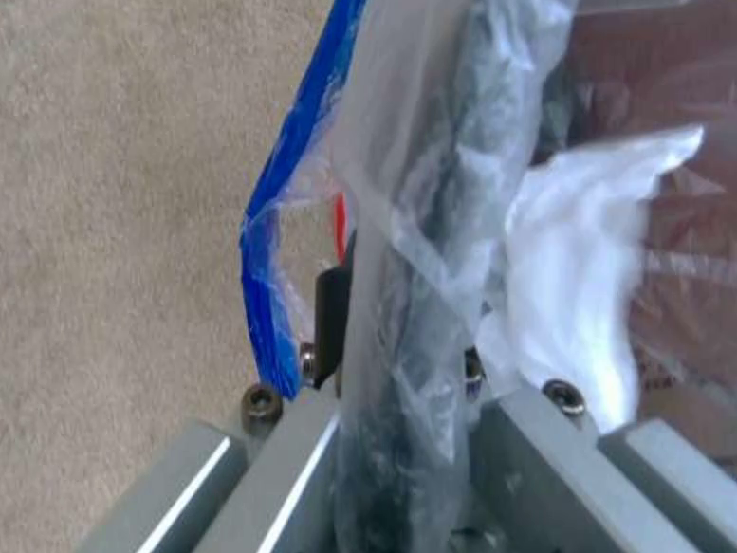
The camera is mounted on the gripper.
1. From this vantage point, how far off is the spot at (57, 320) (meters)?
Its depth is about 0.357 meters.
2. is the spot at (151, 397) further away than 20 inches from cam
no
